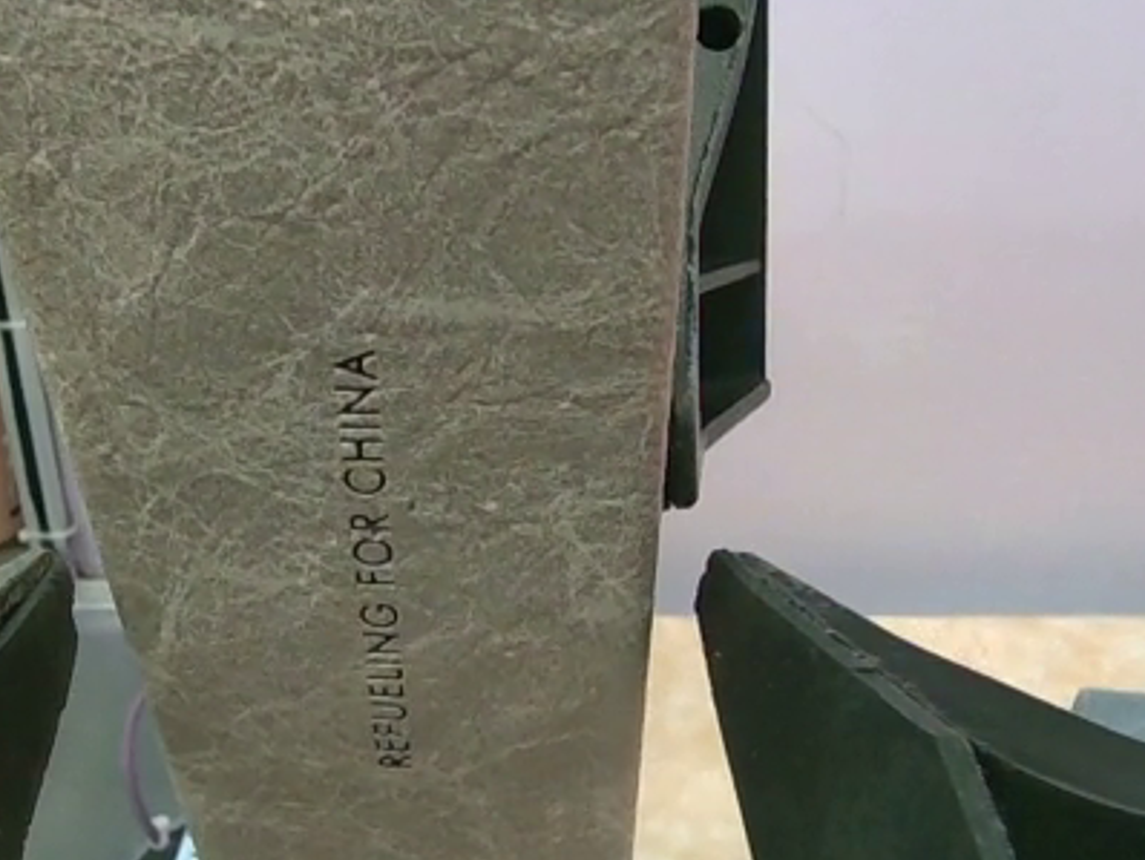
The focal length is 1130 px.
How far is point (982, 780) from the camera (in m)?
0.08
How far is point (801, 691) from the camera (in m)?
0.11
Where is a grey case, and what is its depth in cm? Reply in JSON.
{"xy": [323, 73], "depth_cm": 9.5}
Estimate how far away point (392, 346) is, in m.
0.11
